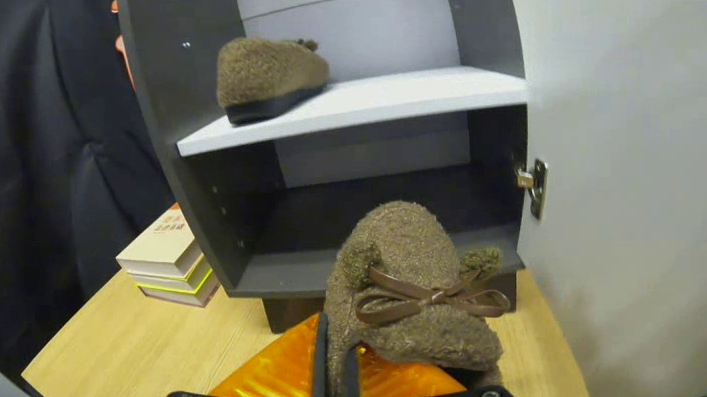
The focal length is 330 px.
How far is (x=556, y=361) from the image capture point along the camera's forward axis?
0.881ft

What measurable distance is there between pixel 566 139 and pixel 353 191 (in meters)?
0.349

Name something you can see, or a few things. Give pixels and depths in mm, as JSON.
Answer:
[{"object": "wooden counter", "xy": [133, 354], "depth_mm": 371}]

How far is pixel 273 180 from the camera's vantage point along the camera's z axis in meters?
0.496

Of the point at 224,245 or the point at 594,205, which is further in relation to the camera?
the point at 224,245

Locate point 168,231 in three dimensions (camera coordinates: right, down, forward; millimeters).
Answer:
(-323, 71, 509)

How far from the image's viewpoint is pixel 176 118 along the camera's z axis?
10.64 inches

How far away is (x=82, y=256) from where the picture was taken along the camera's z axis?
0.738 meters

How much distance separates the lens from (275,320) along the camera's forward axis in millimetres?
395

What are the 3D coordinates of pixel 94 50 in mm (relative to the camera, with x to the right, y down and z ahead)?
(-734, -477, 621)

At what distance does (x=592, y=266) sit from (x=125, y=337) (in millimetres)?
626

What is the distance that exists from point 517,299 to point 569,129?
0.295 m

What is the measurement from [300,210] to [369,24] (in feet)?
1.123

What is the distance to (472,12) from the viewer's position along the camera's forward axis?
33.2cm

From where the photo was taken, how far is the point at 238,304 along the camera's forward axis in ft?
1.555

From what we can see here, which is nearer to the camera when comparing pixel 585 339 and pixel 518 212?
pixel 585 339

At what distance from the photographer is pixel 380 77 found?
430 millimetres

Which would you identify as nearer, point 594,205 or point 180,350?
point 594,205
